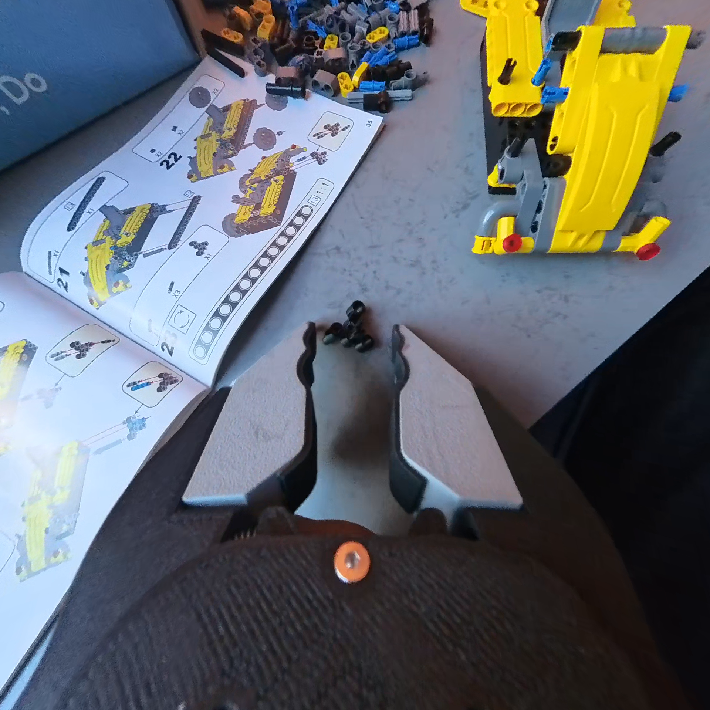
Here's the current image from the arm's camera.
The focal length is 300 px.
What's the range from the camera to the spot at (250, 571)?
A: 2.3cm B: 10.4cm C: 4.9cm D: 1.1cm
C
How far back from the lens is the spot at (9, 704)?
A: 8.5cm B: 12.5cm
B
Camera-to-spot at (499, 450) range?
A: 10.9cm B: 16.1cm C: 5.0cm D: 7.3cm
D
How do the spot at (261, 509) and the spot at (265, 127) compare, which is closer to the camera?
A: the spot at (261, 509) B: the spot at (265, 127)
A
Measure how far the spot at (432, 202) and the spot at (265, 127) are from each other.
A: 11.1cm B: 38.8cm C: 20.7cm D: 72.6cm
A
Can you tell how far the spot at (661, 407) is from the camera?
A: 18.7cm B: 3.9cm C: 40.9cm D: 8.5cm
A
